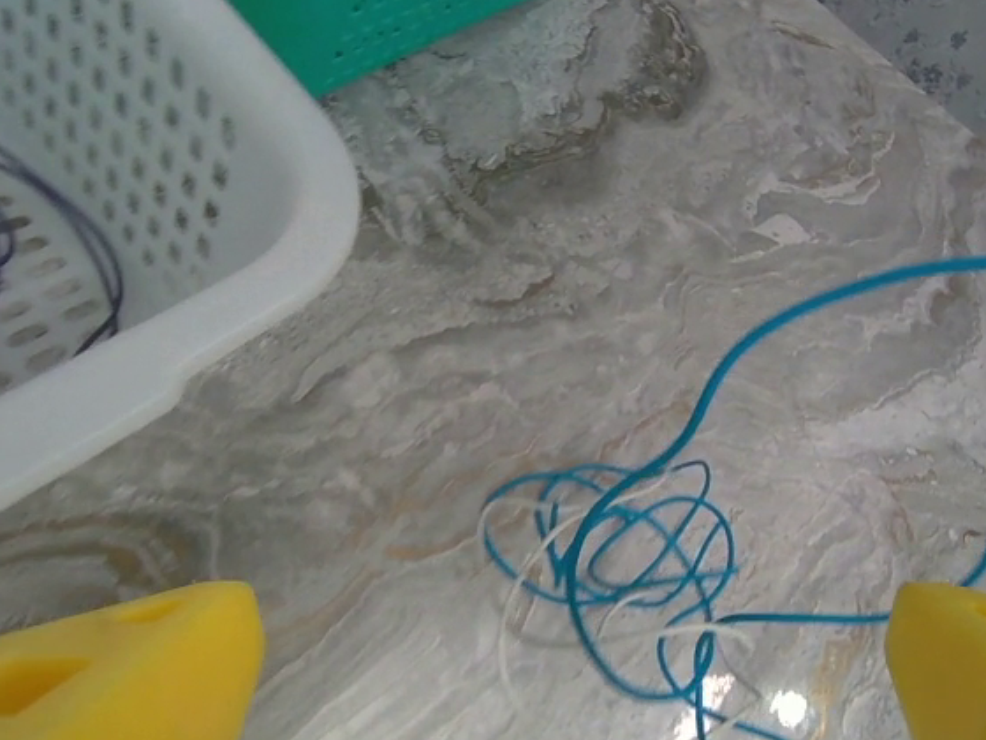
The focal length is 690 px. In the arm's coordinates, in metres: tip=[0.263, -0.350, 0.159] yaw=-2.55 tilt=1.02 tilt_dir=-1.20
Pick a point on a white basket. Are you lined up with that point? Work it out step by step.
White basket: pixel (138, 96)
Spot straight below the gripper: (411, 701)
Gap right in the image ≈ -0.102 m
Gap up in the image ≈ 0.136 m
Image right, in the arm's axes = (cos(yaw), sin(yaw)) = (cos(-2.55), sin(-2.55)) = (-0.830, -0.558)
Image up, in the arm's axes = (-sin(yaw), cos(yaw)) = (0.558, -0.830)
Move = gap right · image right + gap up · image up = -0.102 · (-0.830, -0.558) + 0.136 · (0.558, -0.830) = (0.161, -0.056) m
New position = tip + move = (0.263, -0.350) + (0.161, -0.056) = (0.424, -0.406) m
Distance to move = √(0.161² + (-0.056)²) = 0.170 m
Lined up (within 0.02 m)? 0.170 ≥ 0.02, so no
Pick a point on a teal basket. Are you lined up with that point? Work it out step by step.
Teal basket: pixel (340, 7)
Spot straight below the gripper: (411, 701)
Gap right in the image ≈ -0.061 m
Gap up in the image ≈ 0.209 m
Image right, in the arm's axes = (cos(yaw), sin(yaw)) = (cos(-2.55), sin(-2.55)) = (-0.830, -0.558)
Image up, in the arm's axes = (-sin(yaw), cos(yaw)) = (0.558, -0.830)
Move = gap right · image right + gap up · image up = -0.061 · (-0.830, -0.558) + 0.209 · (0.558, -0.830) = (0.167, -0.139) m
New position = tip + move = (0.263, -0.350) + (0.167, -0.139) = (0.430, -0.489) m
Distance to move = √(0.167² + (-0.139)²) = 0.217 m
Lined up (within 0.02 m)? 0.217 ≥ 0.02, so no
